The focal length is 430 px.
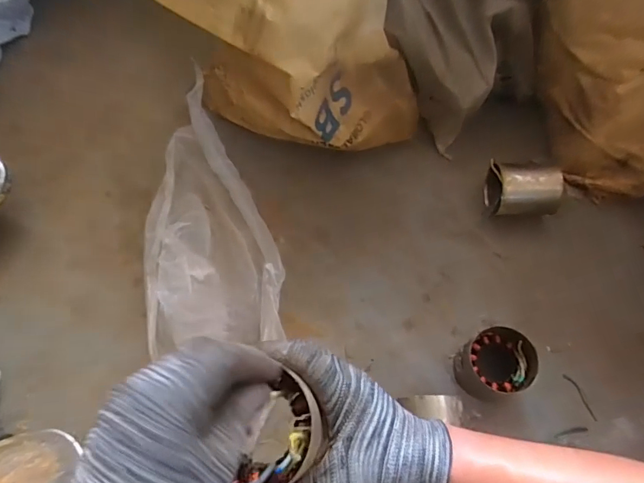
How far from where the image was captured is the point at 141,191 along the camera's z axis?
839 millimetres

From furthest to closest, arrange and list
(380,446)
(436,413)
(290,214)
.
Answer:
(290,214), (436,413), (380,446)

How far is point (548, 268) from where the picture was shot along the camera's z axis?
75.1 centimetres

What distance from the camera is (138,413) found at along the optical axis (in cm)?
21.8

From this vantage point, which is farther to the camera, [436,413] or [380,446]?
[436,413]

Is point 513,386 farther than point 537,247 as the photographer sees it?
No

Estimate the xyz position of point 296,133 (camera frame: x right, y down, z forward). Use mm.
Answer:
(-43, -185, 739)

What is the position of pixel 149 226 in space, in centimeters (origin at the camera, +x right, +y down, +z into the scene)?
(-31.2, -2.8, 78.4)

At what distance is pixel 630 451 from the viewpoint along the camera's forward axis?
635 millimetres

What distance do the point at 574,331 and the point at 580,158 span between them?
0.315 meters

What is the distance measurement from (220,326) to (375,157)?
429mm

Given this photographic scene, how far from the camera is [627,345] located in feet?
2.228

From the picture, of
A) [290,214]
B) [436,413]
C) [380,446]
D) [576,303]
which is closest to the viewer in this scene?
[380,446]

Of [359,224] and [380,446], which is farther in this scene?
[359,224]

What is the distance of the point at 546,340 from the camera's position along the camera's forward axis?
701mm

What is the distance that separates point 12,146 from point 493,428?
3.380 feet

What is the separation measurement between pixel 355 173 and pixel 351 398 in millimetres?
579

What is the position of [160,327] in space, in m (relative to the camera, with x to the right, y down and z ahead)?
(-0.269, 0.143, 0.719)

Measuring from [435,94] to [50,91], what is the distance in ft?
2.731

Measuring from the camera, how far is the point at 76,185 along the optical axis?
2.778ft

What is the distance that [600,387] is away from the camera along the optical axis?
0.670 m

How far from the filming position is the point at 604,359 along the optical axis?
2.237 feet

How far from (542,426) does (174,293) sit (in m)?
0.611
